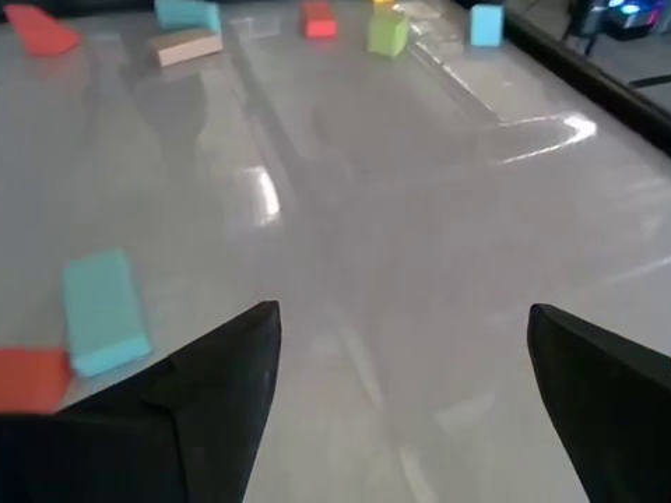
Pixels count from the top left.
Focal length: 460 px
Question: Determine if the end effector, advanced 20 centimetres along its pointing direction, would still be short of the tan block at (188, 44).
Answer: Yes

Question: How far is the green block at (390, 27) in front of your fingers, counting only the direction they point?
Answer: 378 millimetres

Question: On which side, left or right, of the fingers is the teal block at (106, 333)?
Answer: Left

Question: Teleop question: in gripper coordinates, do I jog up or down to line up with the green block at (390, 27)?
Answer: Up

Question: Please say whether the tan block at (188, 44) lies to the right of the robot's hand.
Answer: No

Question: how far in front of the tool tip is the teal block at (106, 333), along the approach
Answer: 82 millimetres

